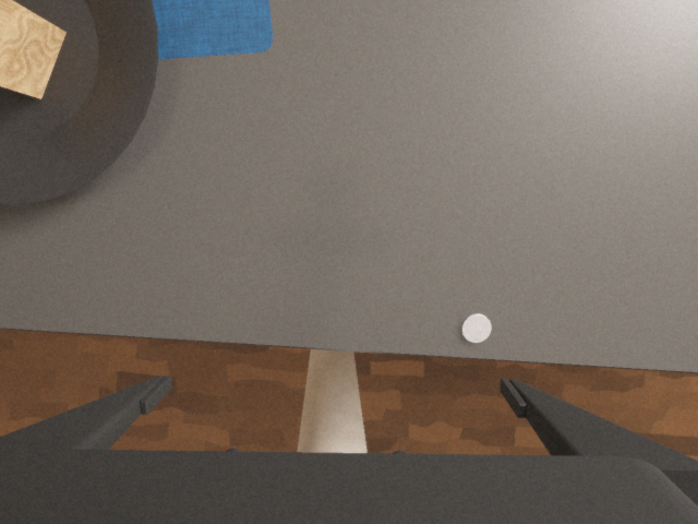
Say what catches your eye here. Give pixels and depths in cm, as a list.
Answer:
- coin (476, 328): 32.6 cm

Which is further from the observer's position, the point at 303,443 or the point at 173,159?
the point at 303,443

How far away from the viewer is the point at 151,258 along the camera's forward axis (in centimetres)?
31.0

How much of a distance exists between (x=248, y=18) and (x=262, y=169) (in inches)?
3.90

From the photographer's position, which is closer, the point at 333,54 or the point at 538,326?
the point at 333,54

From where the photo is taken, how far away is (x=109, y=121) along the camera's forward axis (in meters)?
0.281

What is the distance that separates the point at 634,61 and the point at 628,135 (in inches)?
1.98

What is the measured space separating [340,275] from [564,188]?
175 mm

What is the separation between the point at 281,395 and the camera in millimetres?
1269

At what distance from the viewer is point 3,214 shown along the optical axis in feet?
0.987

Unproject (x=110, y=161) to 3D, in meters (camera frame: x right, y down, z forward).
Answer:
(-0.155, -0.065, 0.279)

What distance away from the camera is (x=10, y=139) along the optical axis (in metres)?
0.288

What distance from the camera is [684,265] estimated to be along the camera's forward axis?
12.86 inches

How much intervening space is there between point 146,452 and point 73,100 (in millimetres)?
286

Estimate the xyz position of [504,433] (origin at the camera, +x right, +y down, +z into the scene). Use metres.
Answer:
(0.477, 0.527, 1.319)

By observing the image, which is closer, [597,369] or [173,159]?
[173,159]

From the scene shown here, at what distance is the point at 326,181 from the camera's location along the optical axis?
30.6 centimetres

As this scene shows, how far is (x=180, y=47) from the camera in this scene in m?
0.287
